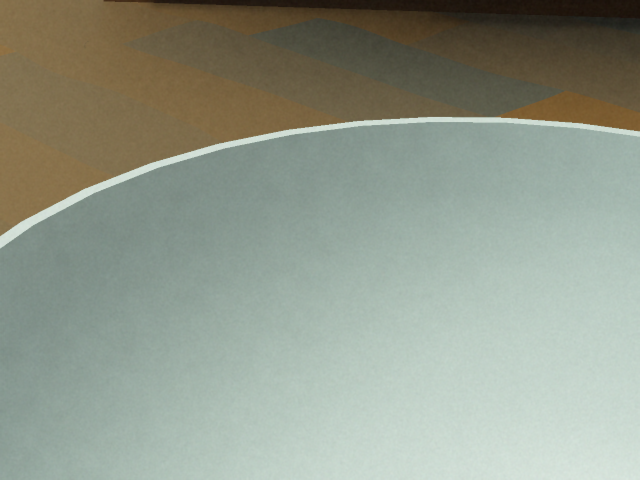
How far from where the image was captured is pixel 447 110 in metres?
0.47

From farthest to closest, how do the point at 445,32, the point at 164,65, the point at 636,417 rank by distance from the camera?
1. the point at 445,32
2. the point at 164,65
3. the point at 636,417

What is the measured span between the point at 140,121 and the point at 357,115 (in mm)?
93

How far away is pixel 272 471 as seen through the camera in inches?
9.35

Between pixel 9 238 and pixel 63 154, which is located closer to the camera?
pixel 9 238

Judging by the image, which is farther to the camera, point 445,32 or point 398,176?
point 445,32

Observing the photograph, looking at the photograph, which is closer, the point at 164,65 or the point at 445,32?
the point at 164,65

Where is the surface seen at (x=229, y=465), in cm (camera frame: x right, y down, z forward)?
(-2.0, 4.9, 23.4)

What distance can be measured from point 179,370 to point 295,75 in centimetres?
29.5

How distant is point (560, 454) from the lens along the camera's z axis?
0.24 metres

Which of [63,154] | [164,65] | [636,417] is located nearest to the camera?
[636,417]

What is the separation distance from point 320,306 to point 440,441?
0.04m

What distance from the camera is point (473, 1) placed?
59.4 centimetres

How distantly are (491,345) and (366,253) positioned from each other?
1.45 inches

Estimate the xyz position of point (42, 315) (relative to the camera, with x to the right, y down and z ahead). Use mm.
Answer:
(-54, 15, 209)

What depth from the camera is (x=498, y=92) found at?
1.596ft

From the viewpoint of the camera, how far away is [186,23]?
58.5 cm

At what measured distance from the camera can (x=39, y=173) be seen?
41.3 cm

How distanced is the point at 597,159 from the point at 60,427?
132mm

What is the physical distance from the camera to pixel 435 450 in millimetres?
249

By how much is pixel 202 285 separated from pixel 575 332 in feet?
0.29

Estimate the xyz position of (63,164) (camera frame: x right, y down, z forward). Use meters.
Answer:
(-0.100, -0.029, 0.421)

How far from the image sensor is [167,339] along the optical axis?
0.766 feet
